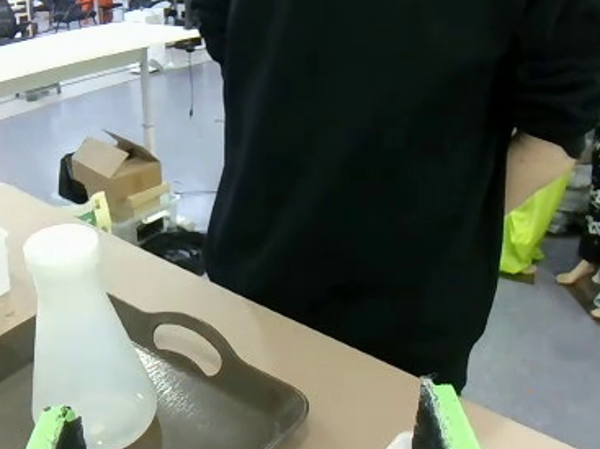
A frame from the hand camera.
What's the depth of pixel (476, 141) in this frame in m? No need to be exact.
0.5 m
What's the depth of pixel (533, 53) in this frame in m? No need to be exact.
0.5 m
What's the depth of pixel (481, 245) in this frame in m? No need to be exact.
0.6 m
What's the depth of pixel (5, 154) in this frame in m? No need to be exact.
3.4 m
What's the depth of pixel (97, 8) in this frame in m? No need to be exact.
5.4 m
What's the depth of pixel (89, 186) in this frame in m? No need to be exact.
2.4 m
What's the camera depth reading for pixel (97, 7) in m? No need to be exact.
5.4 m
